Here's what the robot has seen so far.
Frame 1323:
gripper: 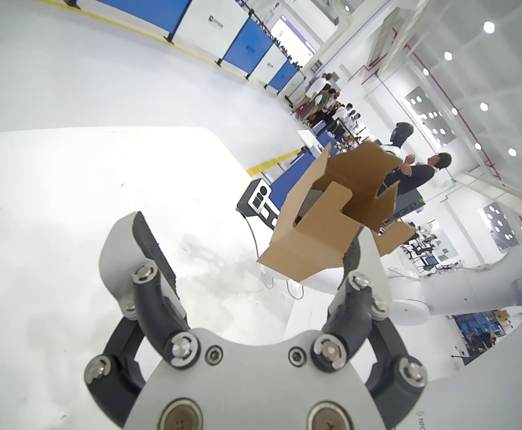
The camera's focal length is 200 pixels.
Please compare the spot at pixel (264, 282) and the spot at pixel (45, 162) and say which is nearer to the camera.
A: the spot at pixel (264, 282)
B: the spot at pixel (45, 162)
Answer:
B: the spot at pixel (45, 162)
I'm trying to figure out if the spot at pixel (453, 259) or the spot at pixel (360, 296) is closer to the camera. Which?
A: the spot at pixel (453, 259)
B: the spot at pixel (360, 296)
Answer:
B: the spot at pixel (360, 296)
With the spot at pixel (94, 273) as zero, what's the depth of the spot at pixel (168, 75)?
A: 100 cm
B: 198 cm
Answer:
B: 198 cm
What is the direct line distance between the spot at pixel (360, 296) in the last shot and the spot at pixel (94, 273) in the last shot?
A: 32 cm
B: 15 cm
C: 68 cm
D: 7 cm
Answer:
A: 32 cm
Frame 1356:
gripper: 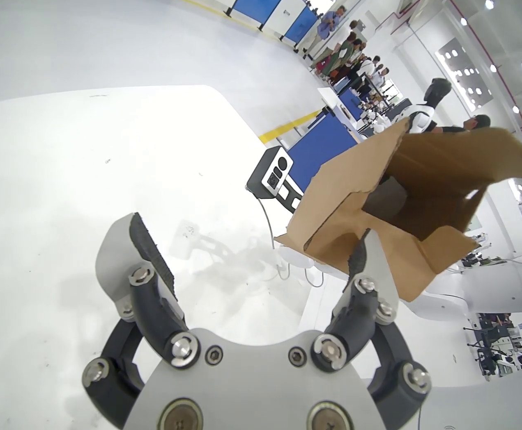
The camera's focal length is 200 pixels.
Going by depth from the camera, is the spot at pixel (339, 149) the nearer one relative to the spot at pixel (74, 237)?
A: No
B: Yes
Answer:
A: No
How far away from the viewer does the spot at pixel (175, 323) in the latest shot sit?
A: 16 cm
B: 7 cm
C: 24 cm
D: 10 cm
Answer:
B: 7 cm
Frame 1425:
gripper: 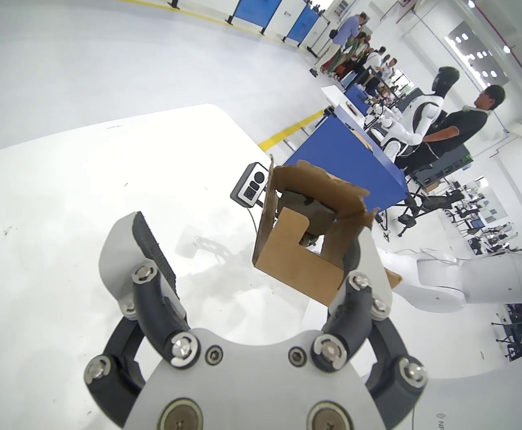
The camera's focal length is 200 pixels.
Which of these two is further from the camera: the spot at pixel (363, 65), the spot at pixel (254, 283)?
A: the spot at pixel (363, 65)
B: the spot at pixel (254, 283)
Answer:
A: the spot at pixel (363, 65)
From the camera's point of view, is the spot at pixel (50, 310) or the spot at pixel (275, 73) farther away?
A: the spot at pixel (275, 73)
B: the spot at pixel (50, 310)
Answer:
A: the spot at pixel (275, 73)
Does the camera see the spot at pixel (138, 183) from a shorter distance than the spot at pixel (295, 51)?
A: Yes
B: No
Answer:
A: Yes
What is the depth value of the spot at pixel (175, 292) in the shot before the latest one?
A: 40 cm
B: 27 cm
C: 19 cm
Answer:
B: 27 cm
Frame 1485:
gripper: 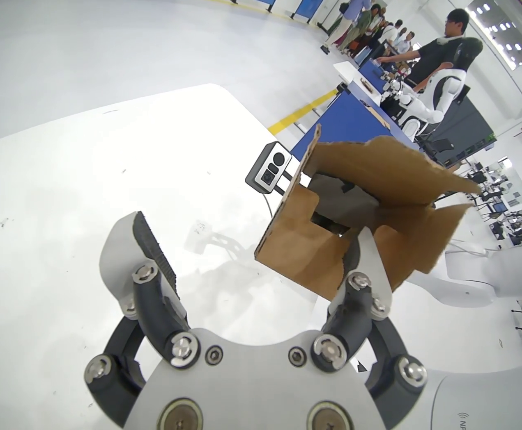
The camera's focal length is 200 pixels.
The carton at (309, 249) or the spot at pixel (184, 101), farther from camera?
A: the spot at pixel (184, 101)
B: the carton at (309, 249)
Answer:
A: the spot at pixel (184, 101)
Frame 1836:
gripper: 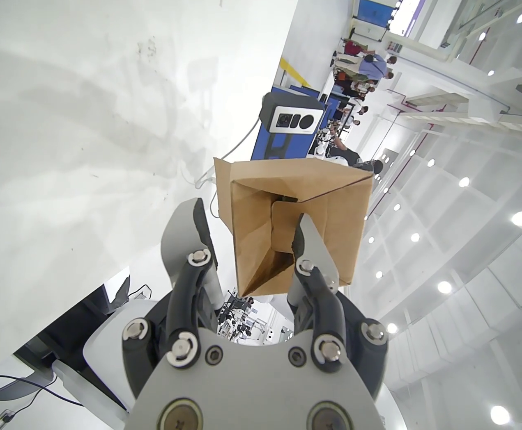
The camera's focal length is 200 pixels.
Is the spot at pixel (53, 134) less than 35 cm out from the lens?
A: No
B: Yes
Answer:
B: Yes
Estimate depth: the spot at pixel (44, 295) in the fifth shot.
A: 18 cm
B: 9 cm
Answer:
A: 18 cm
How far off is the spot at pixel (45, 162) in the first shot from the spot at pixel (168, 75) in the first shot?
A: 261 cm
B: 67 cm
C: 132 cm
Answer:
A: 261 cm
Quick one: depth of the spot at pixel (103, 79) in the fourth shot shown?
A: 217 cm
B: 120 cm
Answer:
B: 120 cm
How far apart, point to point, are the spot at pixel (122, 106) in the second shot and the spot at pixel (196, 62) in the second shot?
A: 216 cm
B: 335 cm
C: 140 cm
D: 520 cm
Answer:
A: 216 cm
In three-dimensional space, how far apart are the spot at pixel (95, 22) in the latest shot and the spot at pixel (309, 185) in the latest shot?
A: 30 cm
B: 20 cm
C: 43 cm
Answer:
B: 20 cm
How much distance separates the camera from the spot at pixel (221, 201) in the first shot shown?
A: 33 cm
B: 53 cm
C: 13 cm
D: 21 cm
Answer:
B: 53 cm
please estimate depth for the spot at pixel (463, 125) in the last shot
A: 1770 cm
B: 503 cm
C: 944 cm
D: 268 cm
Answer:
B: 503 cm
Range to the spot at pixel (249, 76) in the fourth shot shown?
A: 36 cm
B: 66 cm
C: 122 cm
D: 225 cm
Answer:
D: 225 cm
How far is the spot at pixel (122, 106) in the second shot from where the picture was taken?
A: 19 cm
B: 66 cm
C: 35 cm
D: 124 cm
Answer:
C: 35 cm
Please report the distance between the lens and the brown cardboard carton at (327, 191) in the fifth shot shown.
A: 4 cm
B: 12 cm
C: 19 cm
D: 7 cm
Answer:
B: 12 cm
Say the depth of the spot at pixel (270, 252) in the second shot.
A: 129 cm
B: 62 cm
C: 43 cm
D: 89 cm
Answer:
C: 43 cm
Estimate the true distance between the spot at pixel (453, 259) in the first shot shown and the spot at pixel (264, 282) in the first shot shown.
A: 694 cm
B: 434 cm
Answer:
A: 694 cm
